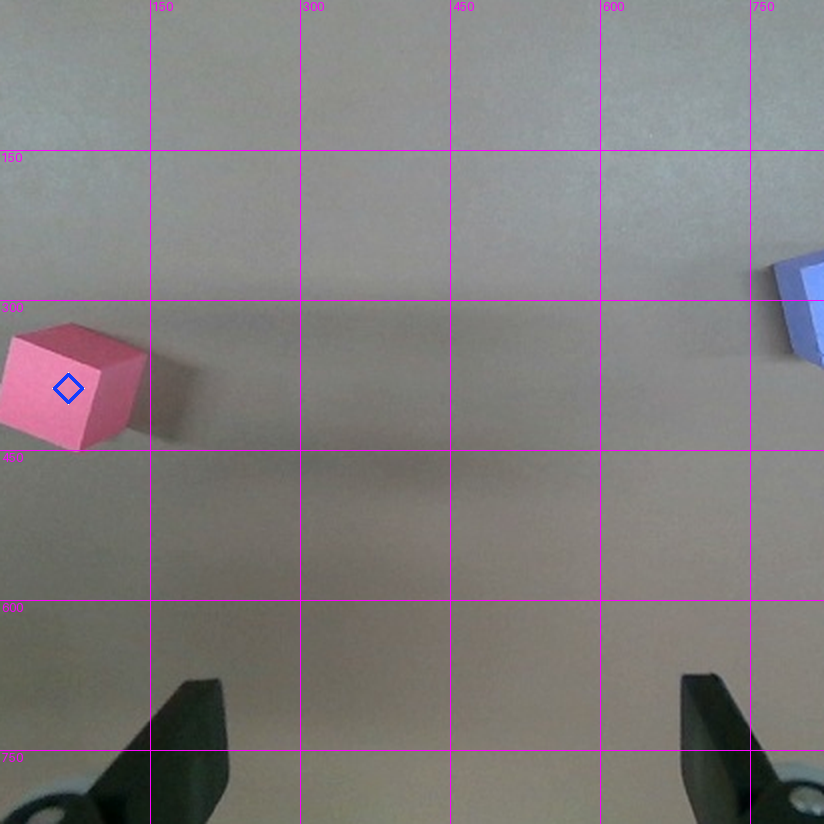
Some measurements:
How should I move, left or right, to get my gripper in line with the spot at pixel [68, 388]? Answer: left
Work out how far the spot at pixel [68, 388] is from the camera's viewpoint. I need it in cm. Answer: 48.6
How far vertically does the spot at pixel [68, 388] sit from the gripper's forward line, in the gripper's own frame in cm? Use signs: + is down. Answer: -3.2
